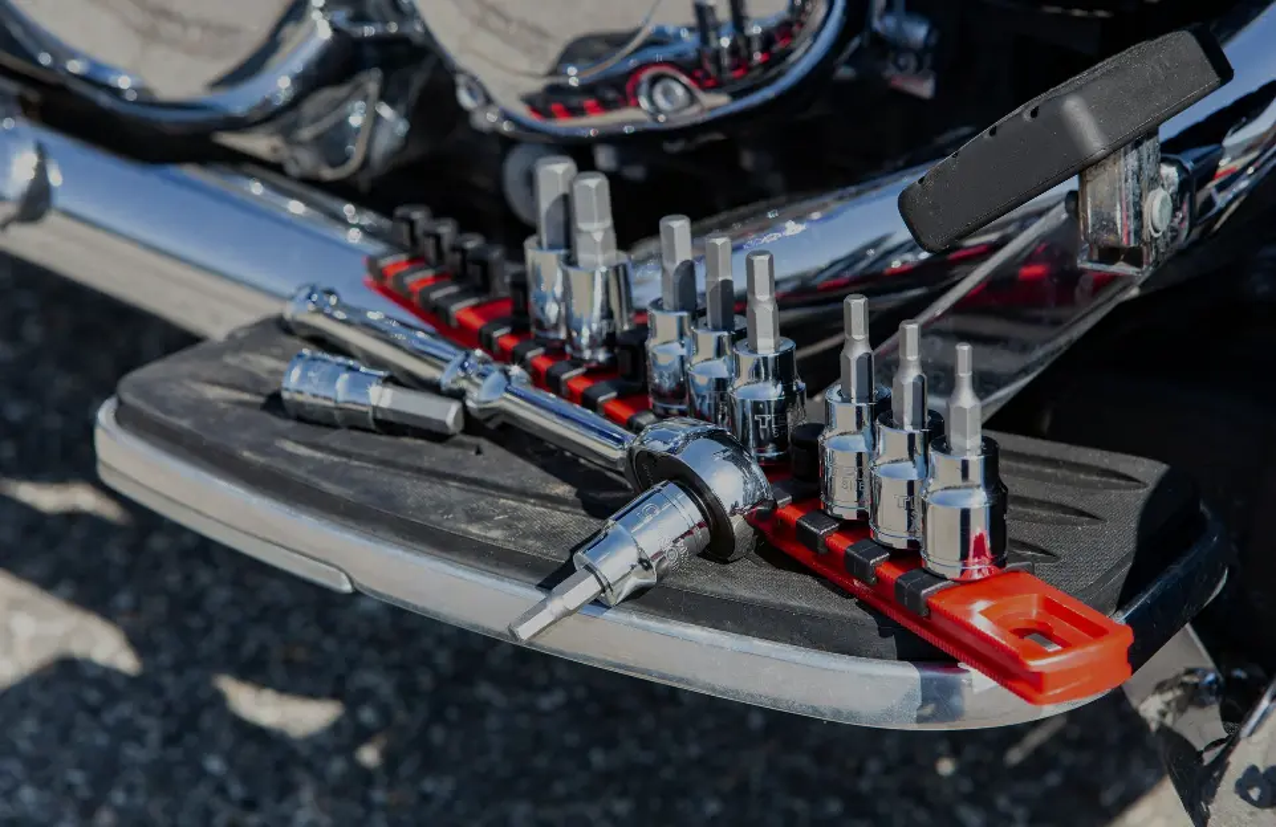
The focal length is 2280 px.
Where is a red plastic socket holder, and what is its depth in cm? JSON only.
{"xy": [951, 619], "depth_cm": 54.6}
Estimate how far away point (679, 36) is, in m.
0.671
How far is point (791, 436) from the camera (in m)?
0.609
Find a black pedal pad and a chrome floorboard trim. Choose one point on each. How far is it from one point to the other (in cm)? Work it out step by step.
Black pedal pad: pixel (1061, 134), depth ~ 54.0 cm
Chrome floorboard trim: pixel (573, 638), depth ~ 60.6 cm
Difference across the image ~ 17.2 cm
Depth difference = 60.6 - 54.0 = 6.6 cm
Total distance = sqrt(difference across the image**2 + depth difference**2) = sqrt(17.2**2 + 6.6**2) = 18.4 cm
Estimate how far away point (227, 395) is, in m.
0.729
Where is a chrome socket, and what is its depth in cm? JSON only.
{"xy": [663, 518], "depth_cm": 58.3}
